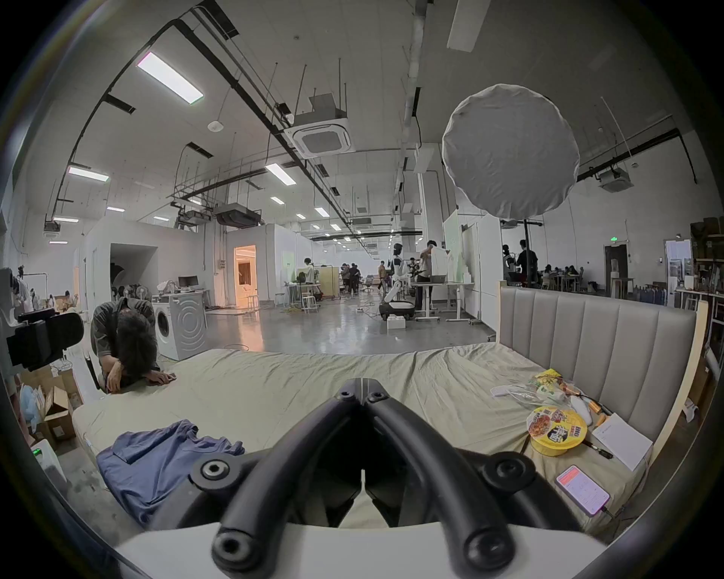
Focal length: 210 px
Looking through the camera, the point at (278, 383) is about 0.85 m away.
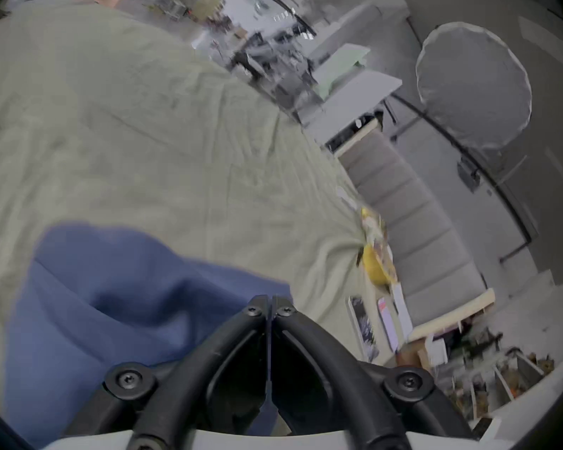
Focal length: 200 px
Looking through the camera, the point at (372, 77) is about 2.53 m away.
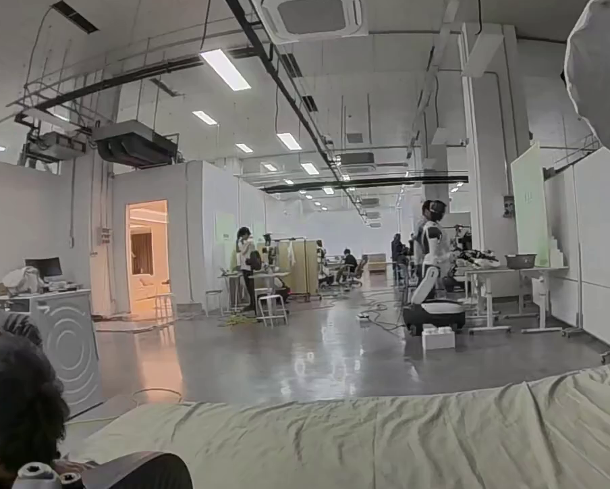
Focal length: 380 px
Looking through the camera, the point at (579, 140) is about 5.74 m away.
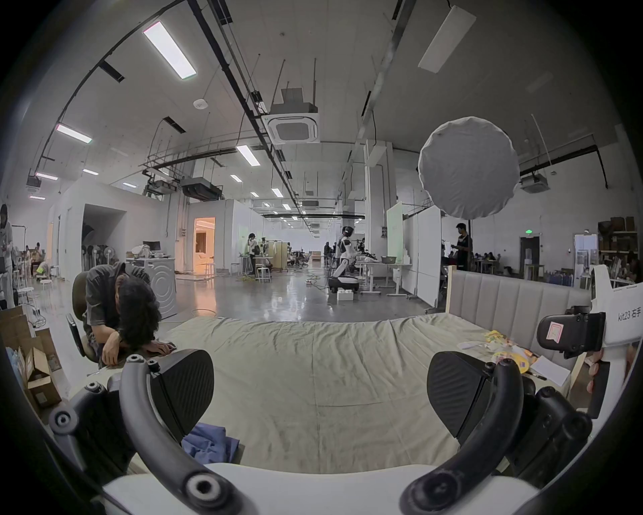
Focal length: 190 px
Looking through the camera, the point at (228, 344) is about 0.85 m away.
